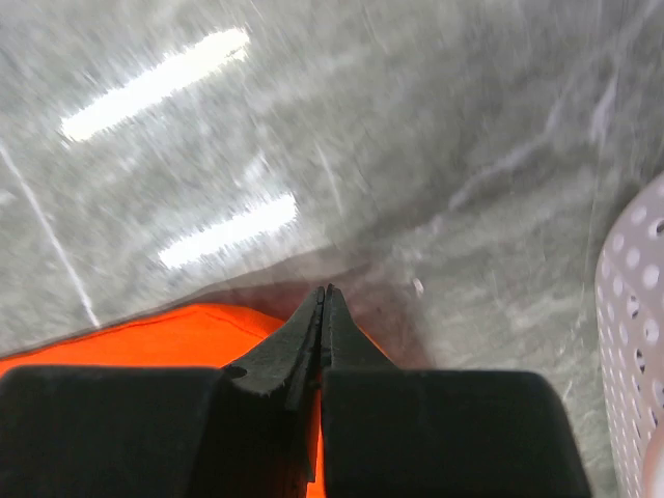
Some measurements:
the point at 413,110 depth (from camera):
13.9 cm.
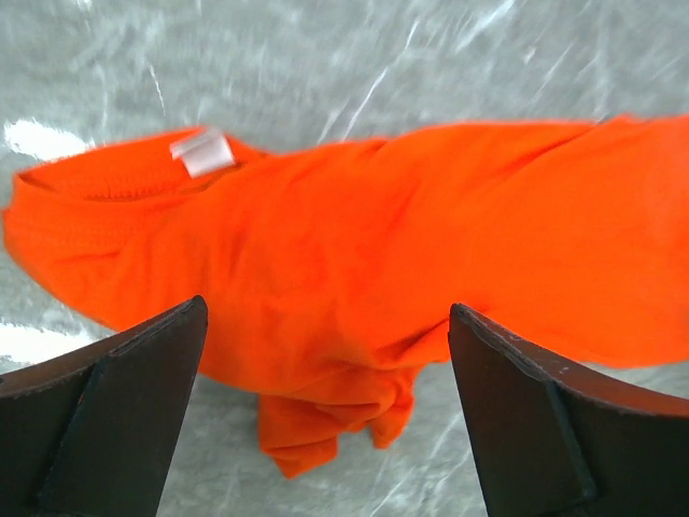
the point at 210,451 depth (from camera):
24.9 cm.
